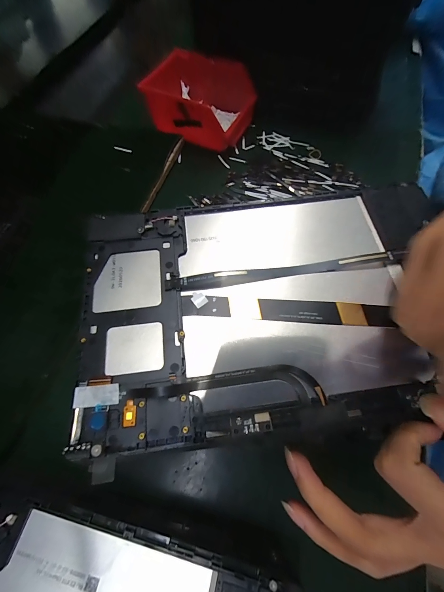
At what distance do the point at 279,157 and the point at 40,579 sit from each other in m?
0.493

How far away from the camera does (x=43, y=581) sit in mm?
161

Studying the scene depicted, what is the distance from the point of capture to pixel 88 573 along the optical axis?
6.42 inches

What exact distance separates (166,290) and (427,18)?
0.722 meters

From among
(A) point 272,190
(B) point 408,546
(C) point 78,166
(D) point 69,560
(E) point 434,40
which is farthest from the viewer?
(E) point 434,40

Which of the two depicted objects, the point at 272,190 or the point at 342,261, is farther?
the point at 272,190

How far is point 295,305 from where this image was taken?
0.157 meters

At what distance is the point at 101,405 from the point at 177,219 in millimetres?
123

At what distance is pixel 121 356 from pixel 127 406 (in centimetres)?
2.7

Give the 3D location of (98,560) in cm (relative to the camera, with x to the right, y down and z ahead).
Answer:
(-7.9, 16.9, 16.6)

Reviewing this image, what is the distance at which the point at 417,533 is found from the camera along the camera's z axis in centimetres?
11.9

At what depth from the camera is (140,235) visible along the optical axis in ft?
0.578

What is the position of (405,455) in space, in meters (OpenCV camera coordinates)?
(0.085, 0.074, 0.119)

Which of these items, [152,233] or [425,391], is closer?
[425,391]

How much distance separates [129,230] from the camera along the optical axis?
177 mm

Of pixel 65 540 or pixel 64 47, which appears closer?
pixel 65 540

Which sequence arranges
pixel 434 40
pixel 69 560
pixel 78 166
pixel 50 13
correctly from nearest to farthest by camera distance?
1. pixel 69 560
2. pixel 78 166
3. pixel 434 40
4. pixel 50 13

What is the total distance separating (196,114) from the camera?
0.360m

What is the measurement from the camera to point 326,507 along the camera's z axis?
12.7 centimetres

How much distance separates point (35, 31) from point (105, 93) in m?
0.394

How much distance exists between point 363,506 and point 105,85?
217.5cm

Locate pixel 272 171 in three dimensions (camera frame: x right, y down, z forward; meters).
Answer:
(0.073, -0.179, 0.373)

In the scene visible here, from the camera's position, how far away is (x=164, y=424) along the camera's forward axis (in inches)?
5.10
